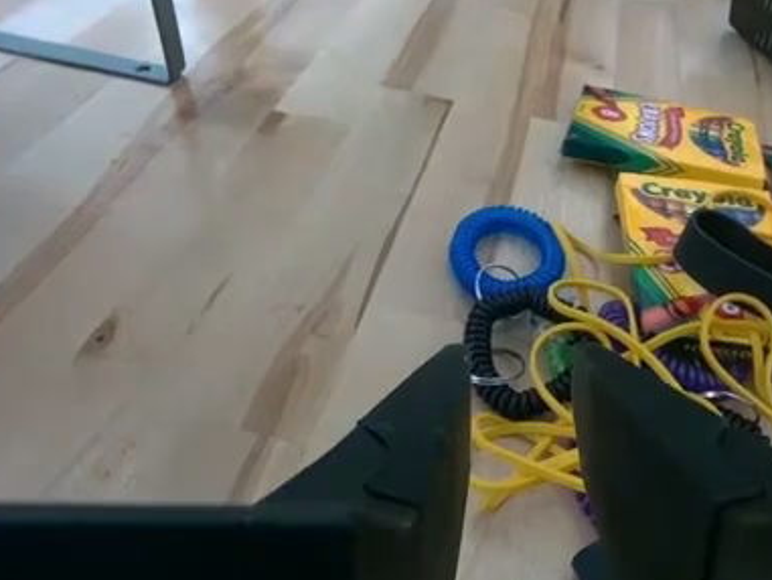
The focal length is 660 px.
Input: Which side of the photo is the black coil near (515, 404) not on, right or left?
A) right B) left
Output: B)
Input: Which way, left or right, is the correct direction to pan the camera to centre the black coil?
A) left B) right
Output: B)
